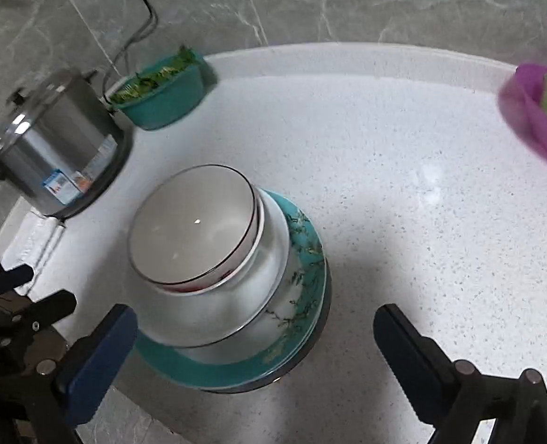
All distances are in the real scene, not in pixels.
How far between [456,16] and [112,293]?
0.631m

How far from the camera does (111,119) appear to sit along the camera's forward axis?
0.444 m

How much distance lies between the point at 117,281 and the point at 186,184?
0.625 ft

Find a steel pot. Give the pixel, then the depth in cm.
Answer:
[60, 147], 34.7 cm

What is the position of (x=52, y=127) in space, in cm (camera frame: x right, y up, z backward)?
(-33.0, 14.5, -32.3)

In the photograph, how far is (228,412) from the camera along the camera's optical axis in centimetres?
21.3

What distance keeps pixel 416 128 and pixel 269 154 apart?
209 mm

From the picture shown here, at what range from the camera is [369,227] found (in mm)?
284

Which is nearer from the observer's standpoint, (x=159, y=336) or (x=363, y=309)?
(x=159, y=336)

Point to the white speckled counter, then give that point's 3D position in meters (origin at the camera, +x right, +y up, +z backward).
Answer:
(417, 227), at (0.148, -0.005, -0.269)

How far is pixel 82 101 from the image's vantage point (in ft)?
1.197

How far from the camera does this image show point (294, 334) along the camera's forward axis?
0.692ft

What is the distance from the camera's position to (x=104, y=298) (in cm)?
31.8

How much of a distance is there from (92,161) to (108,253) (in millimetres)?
163

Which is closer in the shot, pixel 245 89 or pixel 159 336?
pixel 159 336

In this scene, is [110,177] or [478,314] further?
[110,177]

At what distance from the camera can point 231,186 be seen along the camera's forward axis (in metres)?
0.224

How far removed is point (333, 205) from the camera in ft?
1.020

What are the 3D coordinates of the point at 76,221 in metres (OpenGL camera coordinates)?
(-0.353, 0.002, -0.432)
